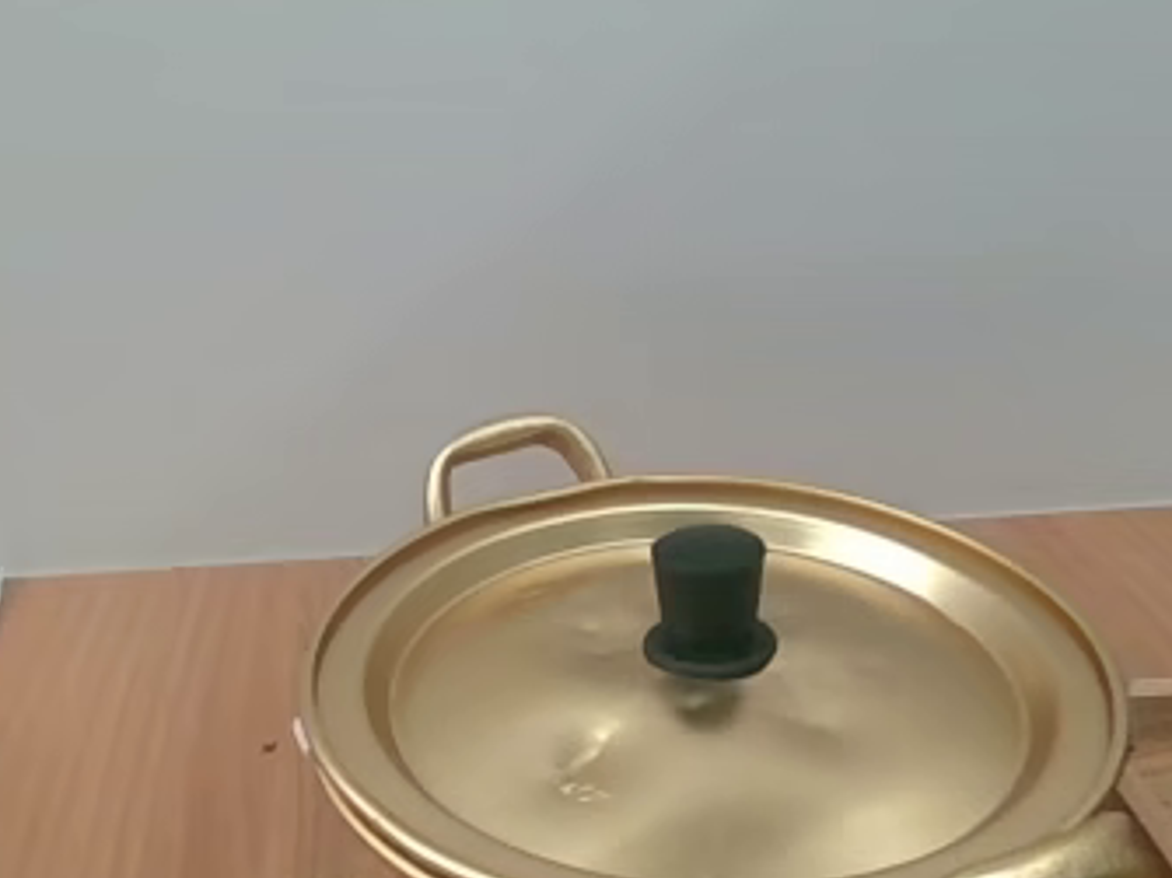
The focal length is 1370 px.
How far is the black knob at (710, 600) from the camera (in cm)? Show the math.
Actual size ≈ 3.2 cm
Edges: (710, 526), (710, 680)
Apparent size = 680 - 526 = 154 px
Depth = focal length * actual size / apparent size = 1370 * 3.2 / 154 = 28.5 cm
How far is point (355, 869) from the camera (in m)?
0.347
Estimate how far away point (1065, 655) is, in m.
0.289
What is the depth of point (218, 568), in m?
0.493
